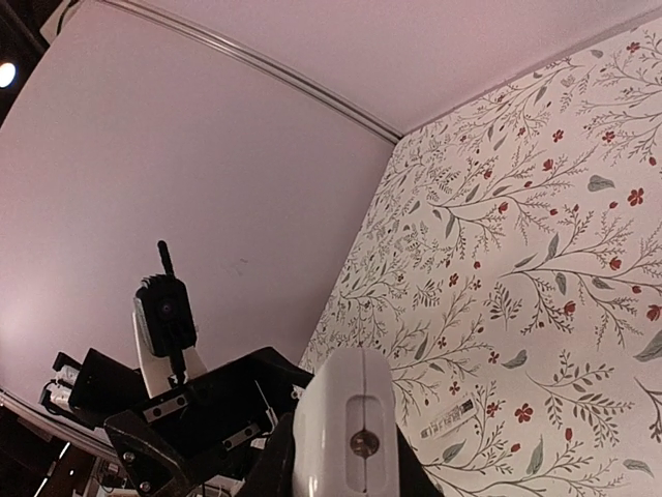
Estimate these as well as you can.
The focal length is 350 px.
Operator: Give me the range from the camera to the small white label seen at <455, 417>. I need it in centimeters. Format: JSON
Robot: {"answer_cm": 30.1}
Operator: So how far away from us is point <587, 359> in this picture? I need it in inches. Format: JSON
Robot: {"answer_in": 8.2}
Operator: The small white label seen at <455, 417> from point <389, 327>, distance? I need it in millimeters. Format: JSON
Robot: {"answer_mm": 205}
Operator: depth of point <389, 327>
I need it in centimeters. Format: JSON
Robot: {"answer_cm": 49.6}
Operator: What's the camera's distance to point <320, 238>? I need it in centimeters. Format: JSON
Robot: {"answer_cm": 82.0}
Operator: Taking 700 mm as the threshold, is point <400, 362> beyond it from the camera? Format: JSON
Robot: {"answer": false}
